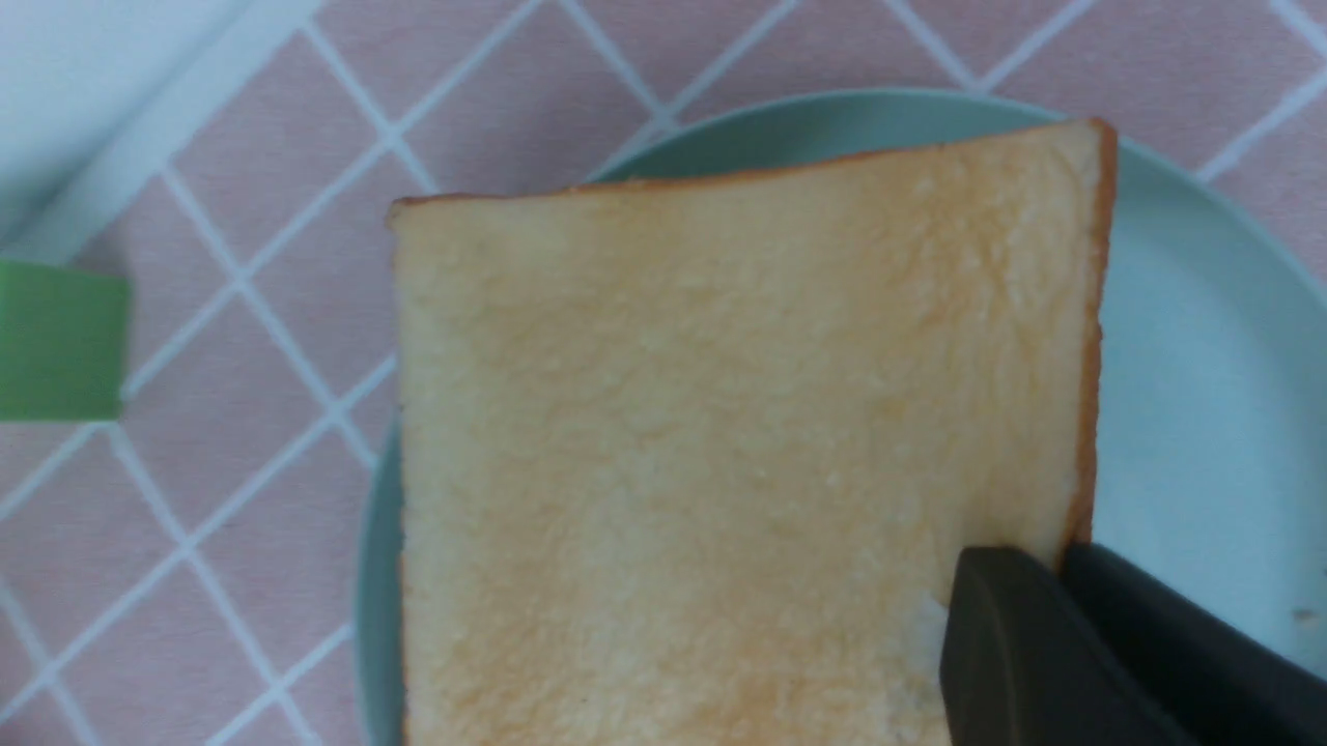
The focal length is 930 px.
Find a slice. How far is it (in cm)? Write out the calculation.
Pixel: (725, 434)
Opposite edges: (403, 454), (1093, 429)
Apparent size = sqrt((1093 - 403)^2 + (454 - 429)^2) = 690 px
True size ≈ 8.5 cm
Distance = focal length * true size / apparent size = 930 * 8.5 / 690 = 11.5 cm
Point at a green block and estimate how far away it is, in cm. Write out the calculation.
Pixel: (58, 337)
Opposite edges: (63, 421), (66, 267)
Apparent size = sqrt((66 - 63)^2 + (421 - 267)^2) = 154 px
True size ≈ 3.3 cm
Distance = focal length * true size / apparent size = 930 * 3.3 / 154 = 19.9 cm
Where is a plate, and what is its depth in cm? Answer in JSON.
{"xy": [1193, 342], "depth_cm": 16.2}
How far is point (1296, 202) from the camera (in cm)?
17.1
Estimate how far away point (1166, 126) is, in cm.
17.7
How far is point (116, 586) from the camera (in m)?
0.219
